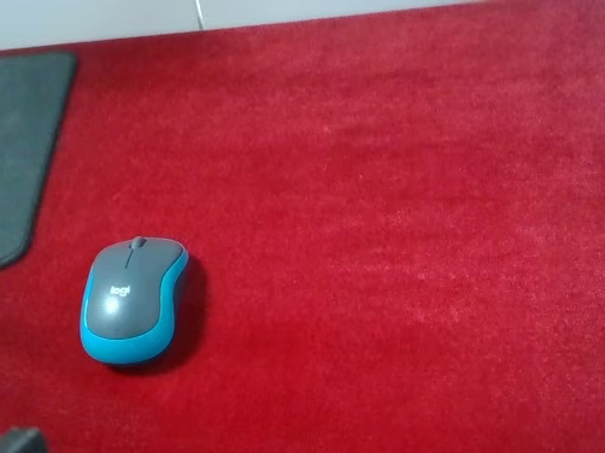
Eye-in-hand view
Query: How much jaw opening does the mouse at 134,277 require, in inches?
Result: roughly 2.2 inches
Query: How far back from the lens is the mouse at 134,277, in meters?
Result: Somewhere near 0.424 meters.
